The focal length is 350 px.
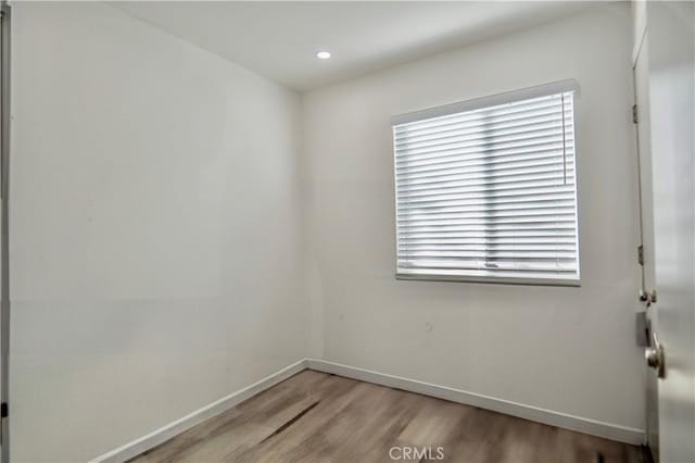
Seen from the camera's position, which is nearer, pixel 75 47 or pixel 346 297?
pixel 75 47

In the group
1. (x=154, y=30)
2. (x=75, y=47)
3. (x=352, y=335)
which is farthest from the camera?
(x=352, y=335)

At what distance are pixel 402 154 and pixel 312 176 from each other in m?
0.94

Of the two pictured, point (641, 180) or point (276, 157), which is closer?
point (641, 180)

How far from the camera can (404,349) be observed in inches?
116

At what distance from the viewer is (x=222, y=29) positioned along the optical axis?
2330 millimetres

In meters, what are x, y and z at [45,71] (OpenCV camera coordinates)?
(-1.56, -0.83, 1.82)

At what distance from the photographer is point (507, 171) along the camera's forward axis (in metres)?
2.47

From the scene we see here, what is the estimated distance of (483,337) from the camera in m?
2.59

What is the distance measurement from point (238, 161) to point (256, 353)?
1.60 metres

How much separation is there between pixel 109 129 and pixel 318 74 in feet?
5.60

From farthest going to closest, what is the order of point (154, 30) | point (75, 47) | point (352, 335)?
point (352, 335), point (154, 30), point (75, 47)

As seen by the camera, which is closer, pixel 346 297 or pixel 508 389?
pixel 508 389

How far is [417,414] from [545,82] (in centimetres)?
245

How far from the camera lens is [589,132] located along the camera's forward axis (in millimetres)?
2215

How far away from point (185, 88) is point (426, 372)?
110 inches

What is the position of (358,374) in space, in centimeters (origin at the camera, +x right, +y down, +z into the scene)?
(10, 128, 317)

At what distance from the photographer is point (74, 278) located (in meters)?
1.91

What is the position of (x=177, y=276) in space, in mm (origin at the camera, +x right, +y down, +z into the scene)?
(-1153, 306, 2398)

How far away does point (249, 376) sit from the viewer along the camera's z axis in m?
2.89

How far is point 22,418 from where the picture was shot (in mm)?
1722

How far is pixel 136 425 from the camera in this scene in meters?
2.15

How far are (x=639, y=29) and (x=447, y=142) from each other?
121 cm
